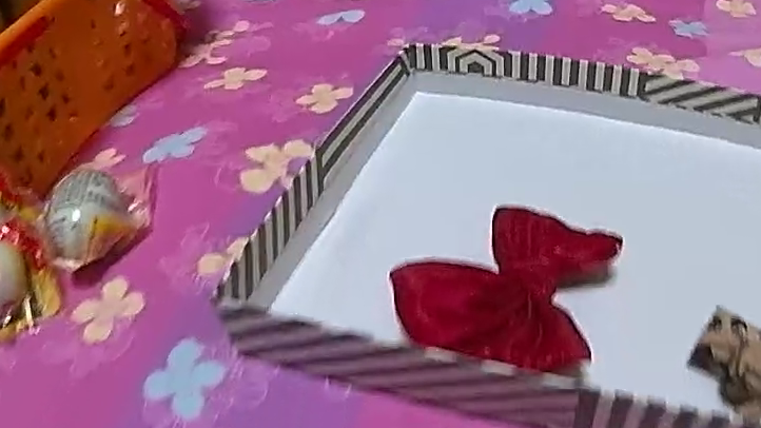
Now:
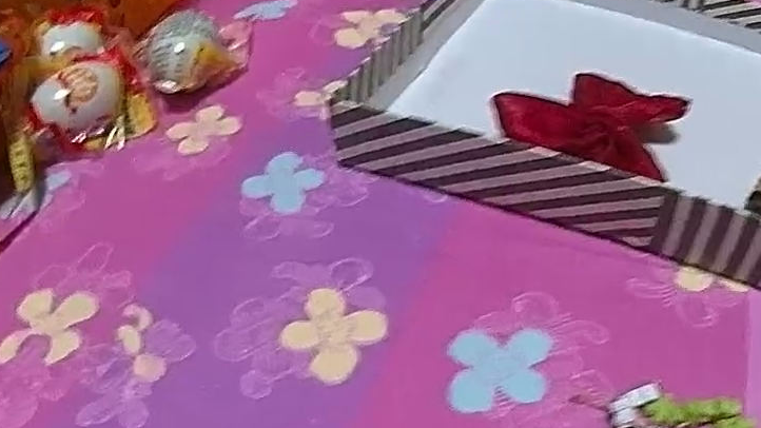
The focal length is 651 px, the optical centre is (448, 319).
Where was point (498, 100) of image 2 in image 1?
[397, 276]
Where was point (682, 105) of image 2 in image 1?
[616, 243]
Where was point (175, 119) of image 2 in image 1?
[81, 297]
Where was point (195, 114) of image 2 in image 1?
[100, 289]
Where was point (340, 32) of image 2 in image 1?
[246, 173]
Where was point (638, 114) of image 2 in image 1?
[564, 264]
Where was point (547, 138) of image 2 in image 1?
[450, 328]
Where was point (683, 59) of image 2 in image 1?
[625, 158]
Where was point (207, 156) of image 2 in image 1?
[111, 345]
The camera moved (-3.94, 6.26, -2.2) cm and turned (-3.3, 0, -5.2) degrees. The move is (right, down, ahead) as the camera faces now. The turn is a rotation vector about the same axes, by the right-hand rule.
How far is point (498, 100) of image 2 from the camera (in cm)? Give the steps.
Same point in image 1: (397, 276)
Lens distortion: too large to triangulate
Estimated depth: about 27.2 cm
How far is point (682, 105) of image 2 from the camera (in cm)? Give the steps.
Same point in image 1: (616, 243)
Lens distortion: too large to triangulate
Estimated depth: about 28.7 cm
